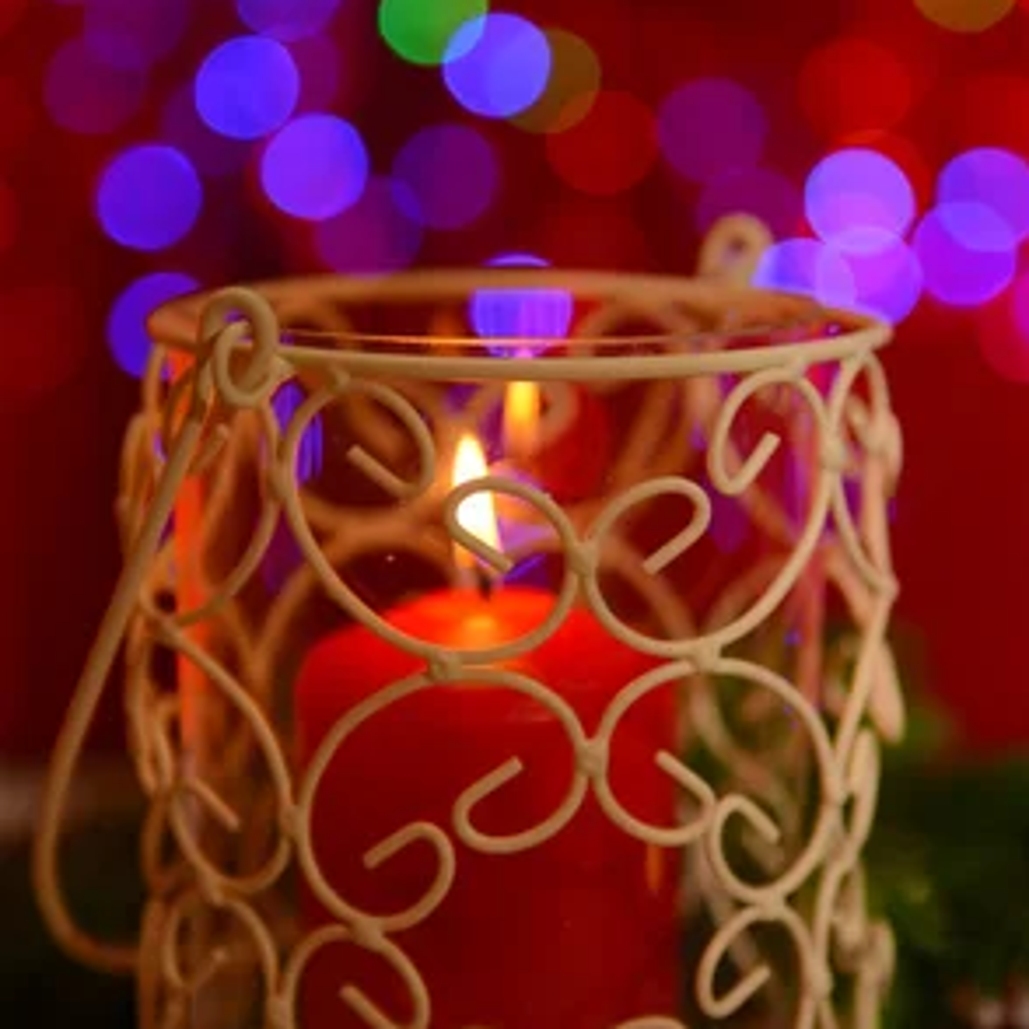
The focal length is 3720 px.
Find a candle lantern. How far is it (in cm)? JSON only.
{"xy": [512, 834], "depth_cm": 50.6}
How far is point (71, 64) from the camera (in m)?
0.760
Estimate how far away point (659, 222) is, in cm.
75.6
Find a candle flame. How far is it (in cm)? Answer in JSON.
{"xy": [481, 502], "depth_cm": 49.9}
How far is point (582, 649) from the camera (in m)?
0.509
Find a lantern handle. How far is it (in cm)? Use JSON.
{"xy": [89, 708], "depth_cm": 49.5}
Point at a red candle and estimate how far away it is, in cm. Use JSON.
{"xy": [498, 985], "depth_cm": 51.0}
